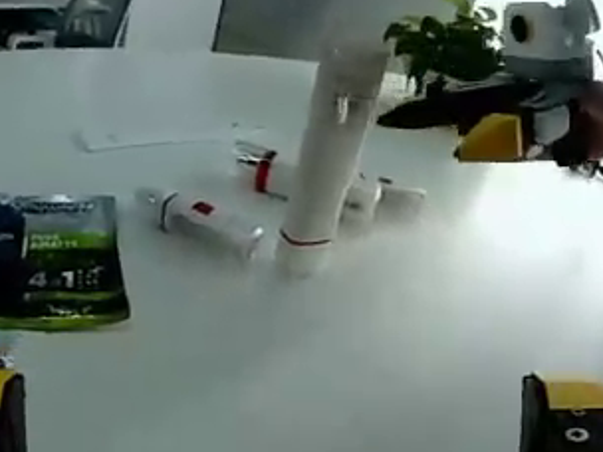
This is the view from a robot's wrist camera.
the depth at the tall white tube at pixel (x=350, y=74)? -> 26.4 cm
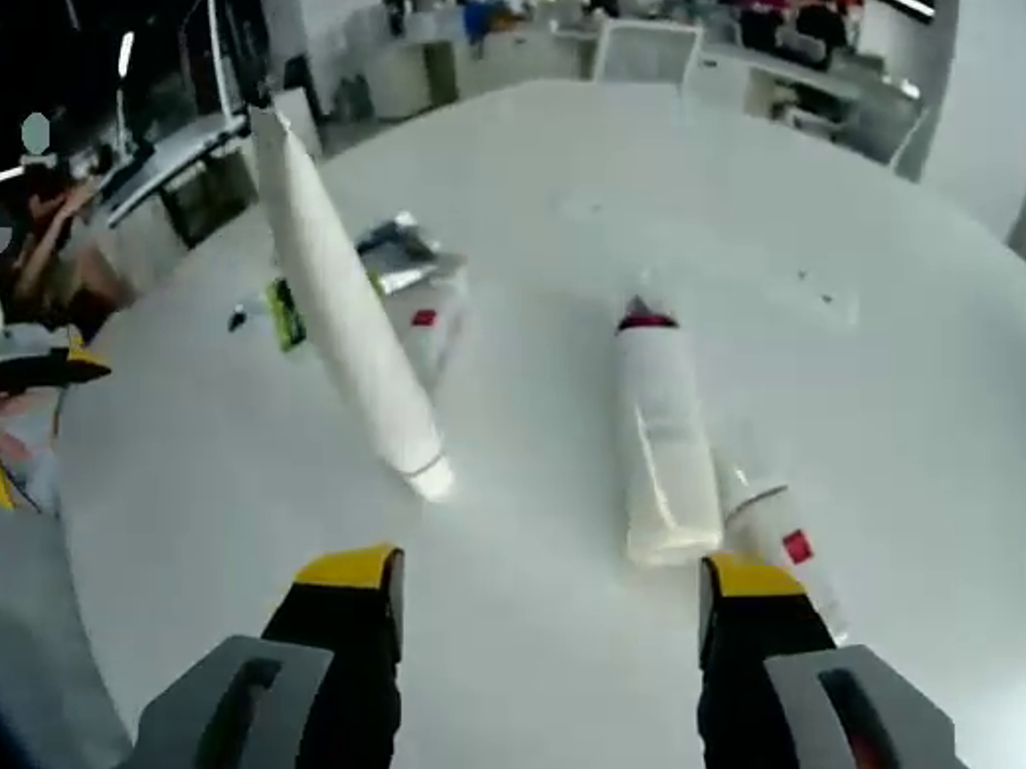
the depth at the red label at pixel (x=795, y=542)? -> 14.7 cm
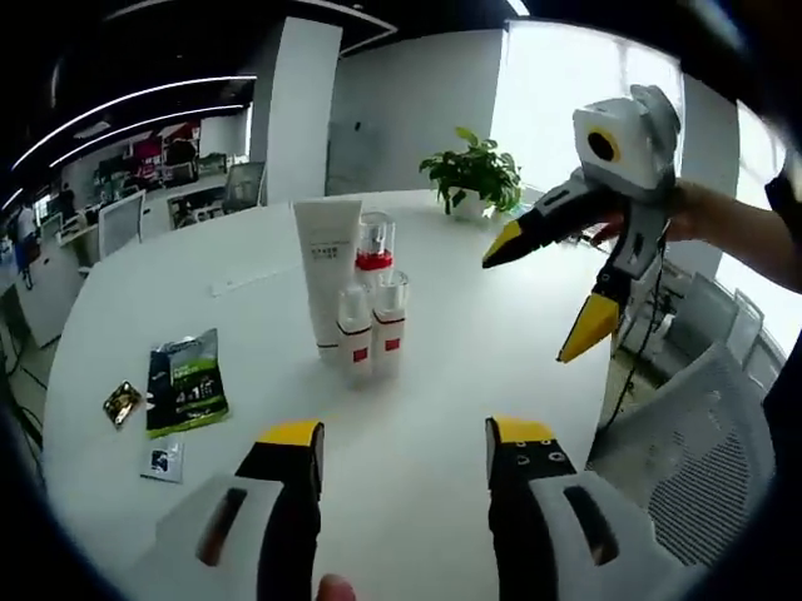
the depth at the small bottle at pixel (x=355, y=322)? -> 22.9 cm
